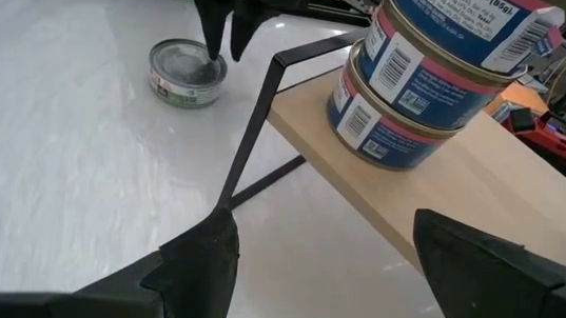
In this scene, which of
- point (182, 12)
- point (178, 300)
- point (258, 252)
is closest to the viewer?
point (178, 300)

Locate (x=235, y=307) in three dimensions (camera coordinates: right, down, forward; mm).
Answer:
(-39, 124, 284)

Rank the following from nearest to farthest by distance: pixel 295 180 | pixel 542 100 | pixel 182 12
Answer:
pixel 295 180
pixel 182 12
pixel 542 100

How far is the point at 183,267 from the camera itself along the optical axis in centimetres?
6.8

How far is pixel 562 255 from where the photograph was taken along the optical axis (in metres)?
0.225

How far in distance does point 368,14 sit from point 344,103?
0.561 meters

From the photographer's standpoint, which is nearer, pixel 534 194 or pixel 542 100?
pixel 534 194

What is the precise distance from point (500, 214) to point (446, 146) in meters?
0.063

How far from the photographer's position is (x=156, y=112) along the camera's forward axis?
39.1 cm

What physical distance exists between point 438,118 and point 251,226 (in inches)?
8.37

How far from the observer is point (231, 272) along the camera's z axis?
0.094m

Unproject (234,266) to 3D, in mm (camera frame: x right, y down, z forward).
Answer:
(-13, 30, 96)

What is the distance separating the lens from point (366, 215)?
0.685 ft

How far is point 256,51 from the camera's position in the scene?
53.1 cm

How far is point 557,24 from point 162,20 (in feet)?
1.596

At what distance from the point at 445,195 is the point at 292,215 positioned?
171 mm

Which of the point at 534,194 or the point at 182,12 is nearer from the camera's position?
the point at 534,194

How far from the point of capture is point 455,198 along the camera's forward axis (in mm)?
229

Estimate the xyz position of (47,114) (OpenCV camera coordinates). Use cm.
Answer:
(-23.2, -4.4, 34.5)

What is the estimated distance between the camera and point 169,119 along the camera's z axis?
1.279ft

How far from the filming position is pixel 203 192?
34.4cm

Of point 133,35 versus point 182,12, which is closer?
point 133,35
